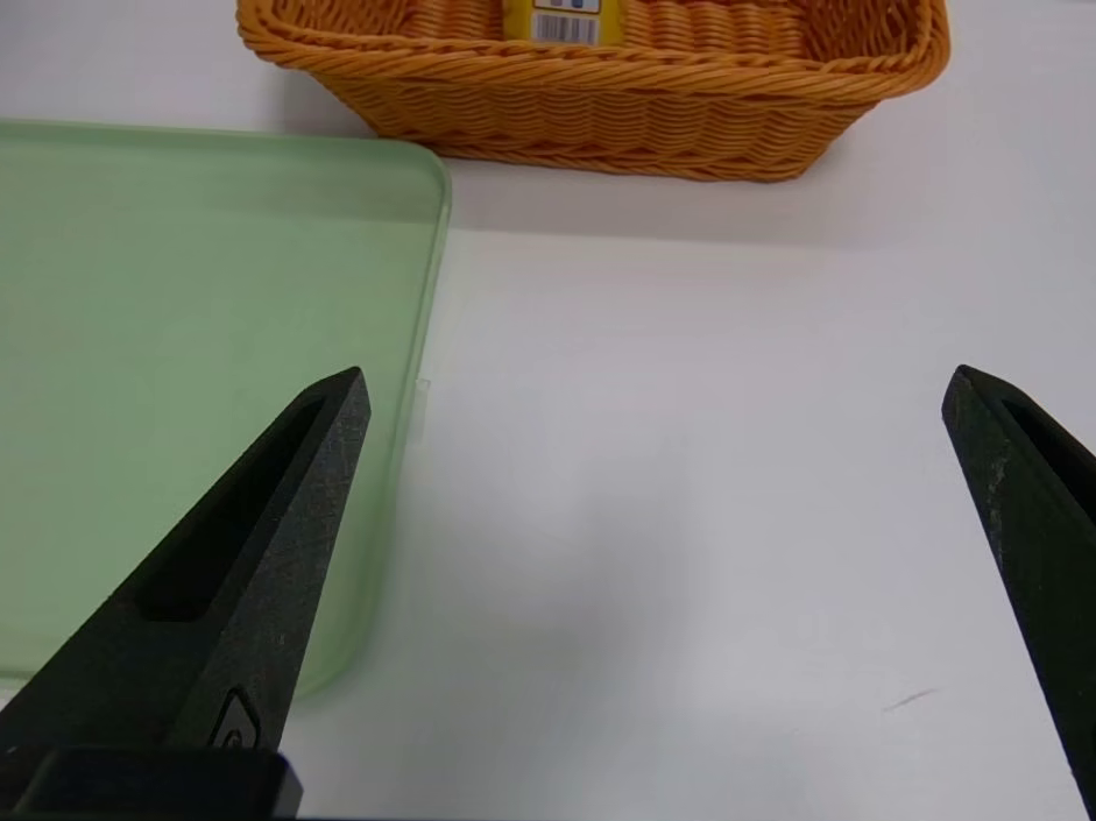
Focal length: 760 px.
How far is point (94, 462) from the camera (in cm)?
30.9
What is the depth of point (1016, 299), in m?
0.356
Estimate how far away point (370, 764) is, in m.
0.259
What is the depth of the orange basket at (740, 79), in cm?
31.9
